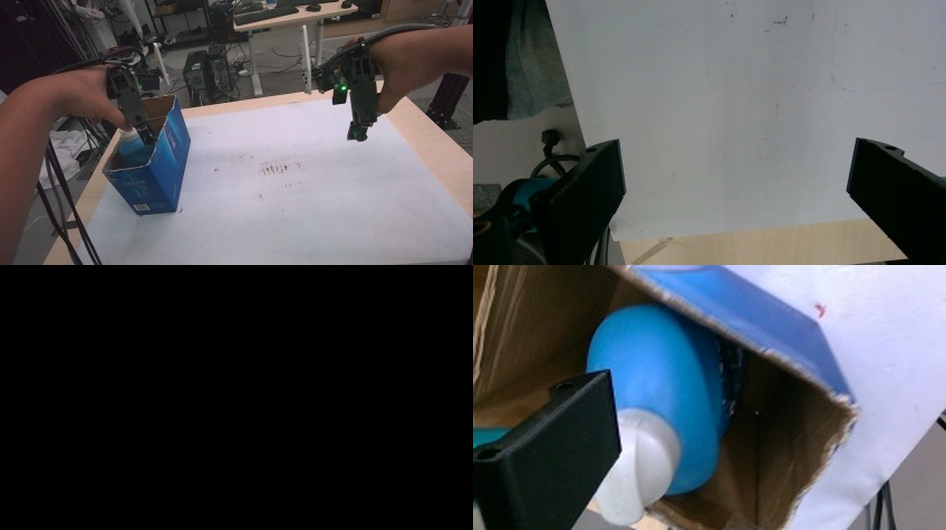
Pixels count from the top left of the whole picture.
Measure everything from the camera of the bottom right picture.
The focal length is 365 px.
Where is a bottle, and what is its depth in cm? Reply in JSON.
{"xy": [655, 402], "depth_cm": 13.5}
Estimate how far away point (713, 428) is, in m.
0.155
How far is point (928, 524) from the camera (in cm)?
120.0
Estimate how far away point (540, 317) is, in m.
0.182
